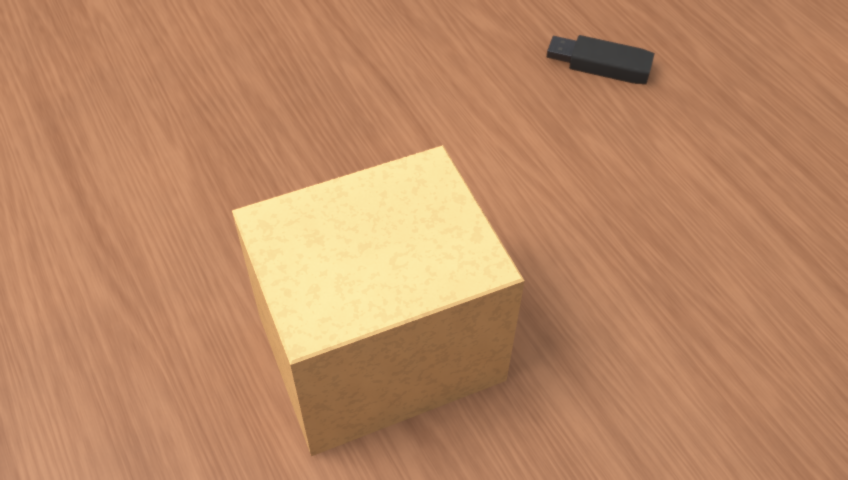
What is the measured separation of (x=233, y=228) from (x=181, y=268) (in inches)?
1.07

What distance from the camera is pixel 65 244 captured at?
1.160 ft

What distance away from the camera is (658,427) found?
30.8cm

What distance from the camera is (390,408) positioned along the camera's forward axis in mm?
296

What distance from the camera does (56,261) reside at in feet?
1.143

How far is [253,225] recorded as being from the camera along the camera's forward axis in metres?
0.277

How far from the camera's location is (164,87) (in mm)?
409

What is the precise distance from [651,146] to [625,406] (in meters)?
0.131

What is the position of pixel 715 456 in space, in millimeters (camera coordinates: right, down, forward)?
(101, 75, 302)

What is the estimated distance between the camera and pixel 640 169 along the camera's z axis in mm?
381

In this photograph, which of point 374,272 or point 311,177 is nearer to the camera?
point 374,272

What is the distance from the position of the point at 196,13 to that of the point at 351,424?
24.8 cm

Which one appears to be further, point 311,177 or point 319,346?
point 311,177

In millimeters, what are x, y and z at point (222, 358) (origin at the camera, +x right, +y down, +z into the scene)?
(-75, 44, 323)

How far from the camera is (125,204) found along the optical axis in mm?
366

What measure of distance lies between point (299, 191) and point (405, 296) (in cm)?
5.4

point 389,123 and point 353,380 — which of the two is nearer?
point 353,380
